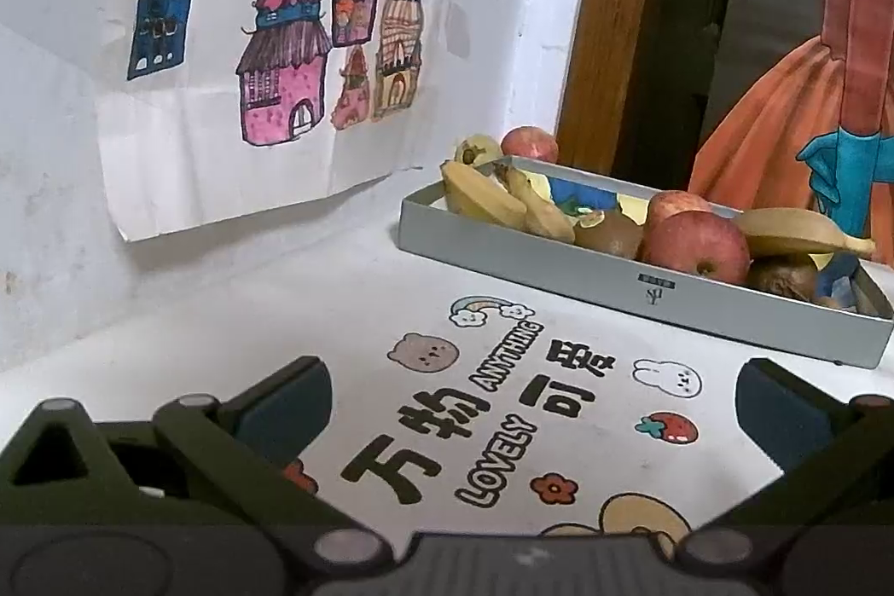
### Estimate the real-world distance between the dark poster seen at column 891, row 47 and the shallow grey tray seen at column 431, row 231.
About 79.5 cm

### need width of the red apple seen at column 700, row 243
About 4.3 cm

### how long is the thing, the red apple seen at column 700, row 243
About 6.7 cm

